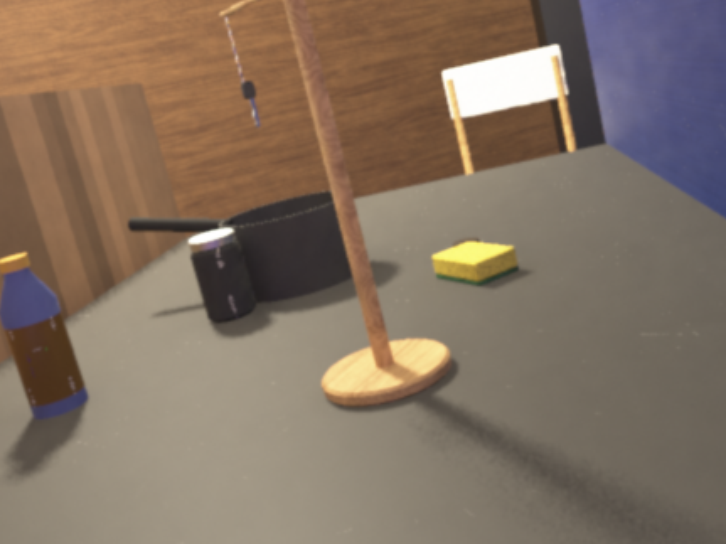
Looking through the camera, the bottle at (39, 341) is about 88.5 centimetres away.
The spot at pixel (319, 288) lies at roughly 114.8 centimetres from the camera.
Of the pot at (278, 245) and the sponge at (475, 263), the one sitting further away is the pot.
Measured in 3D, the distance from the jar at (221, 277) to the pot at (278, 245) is 9.2 centimetres.
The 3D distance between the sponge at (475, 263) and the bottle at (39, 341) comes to 49.6 centimetres.
